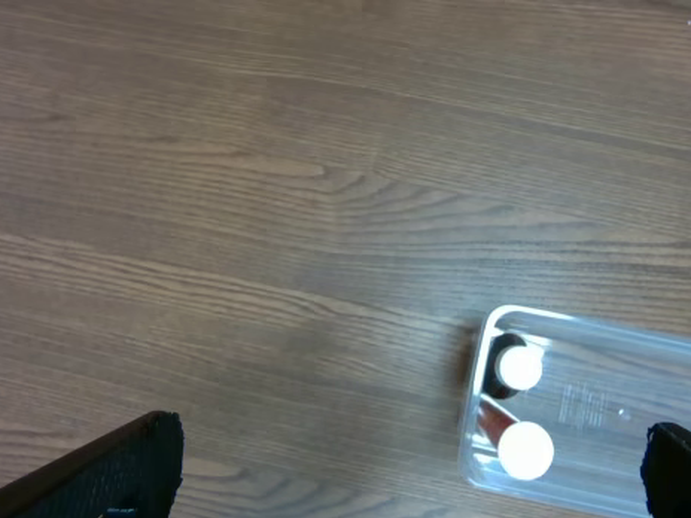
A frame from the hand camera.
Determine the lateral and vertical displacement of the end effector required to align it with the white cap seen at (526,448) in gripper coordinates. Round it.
Go 7 centimeters right and 16 centimeters down.
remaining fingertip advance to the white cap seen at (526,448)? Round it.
Close to 15 centimeters.
